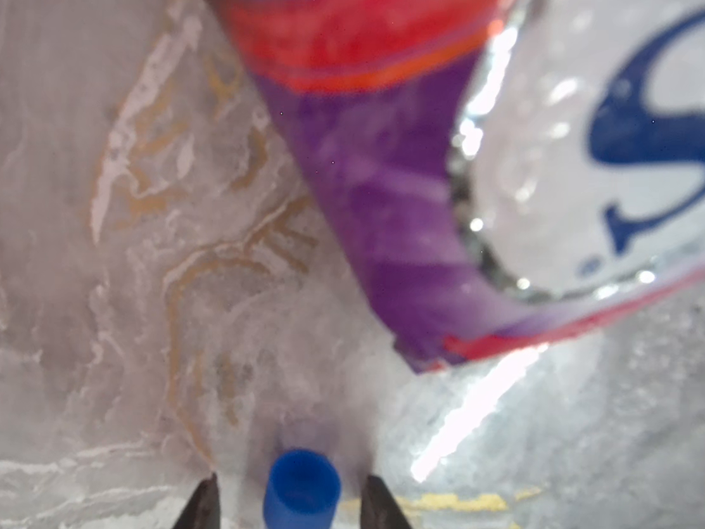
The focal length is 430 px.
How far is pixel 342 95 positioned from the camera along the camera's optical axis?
1.49 inches

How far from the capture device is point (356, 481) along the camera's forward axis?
0.100 metres

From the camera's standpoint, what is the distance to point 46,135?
6.6 centimetres

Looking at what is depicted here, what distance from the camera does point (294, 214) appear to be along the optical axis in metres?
0.075

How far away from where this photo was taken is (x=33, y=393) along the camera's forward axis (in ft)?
0.286

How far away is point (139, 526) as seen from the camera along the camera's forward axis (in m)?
0.104

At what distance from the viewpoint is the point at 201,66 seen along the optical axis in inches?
2.53

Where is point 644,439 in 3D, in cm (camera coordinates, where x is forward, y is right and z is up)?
(9.7, 5.7, -3.3)

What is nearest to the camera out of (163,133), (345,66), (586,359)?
(345,66)

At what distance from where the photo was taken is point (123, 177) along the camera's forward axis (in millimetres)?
70

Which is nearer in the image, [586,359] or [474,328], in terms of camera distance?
[474,328]

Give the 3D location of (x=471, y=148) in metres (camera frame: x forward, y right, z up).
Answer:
(0.039, 0.010, 0.009)

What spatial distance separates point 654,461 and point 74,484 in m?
0.132

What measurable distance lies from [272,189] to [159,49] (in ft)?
0.089

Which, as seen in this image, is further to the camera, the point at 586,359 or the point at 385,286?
the point at 586,359

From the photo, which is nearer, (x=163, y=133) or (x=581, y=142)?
(x=581, y=142)

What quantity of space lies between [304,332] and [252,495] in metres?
0.045

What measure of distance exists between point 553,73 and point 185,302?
0.069 metres

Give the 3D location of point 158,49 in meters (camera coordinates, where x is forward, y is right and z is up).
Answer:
(0.063, -0.031, 0.032)

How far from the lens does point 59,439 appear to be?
0.092 meters

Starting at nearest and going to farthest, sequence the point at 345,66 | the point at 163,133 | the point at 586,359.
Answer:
the point at 345,66 < the point at 163,133 < the point at 586,359

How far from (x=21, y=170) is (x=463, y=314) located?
7.7 cm

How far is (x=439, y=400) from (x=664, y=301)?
4.2cm
